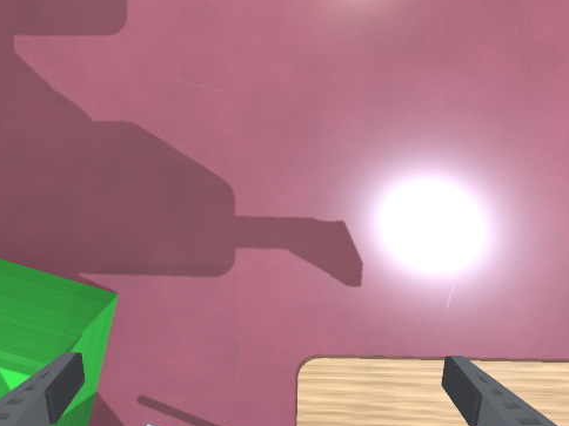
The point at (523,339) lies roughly 118 mm from the fingertips.
